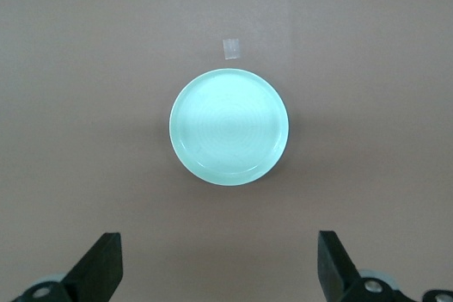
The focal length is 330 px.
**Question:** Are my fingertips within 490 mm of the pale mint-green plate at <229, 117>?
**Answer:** Yes.

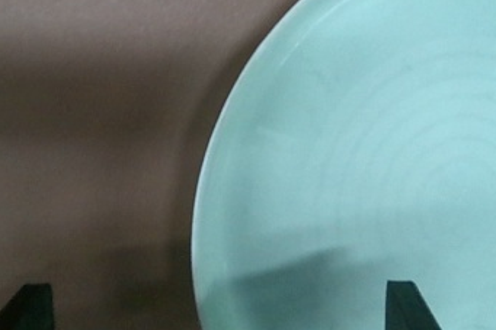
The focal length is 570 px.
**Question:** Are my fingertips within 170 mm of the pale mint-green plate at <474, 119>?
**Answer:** Yes.

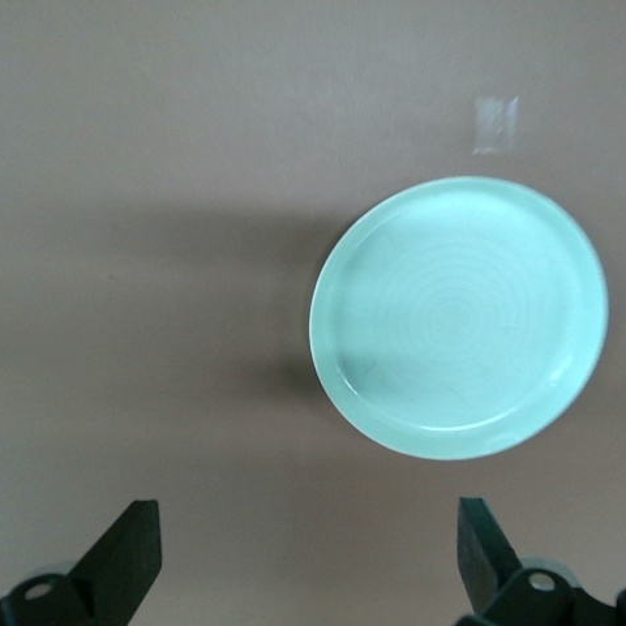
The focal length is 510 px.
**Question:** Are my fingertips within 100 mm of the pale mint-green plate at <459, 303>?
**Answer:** No.

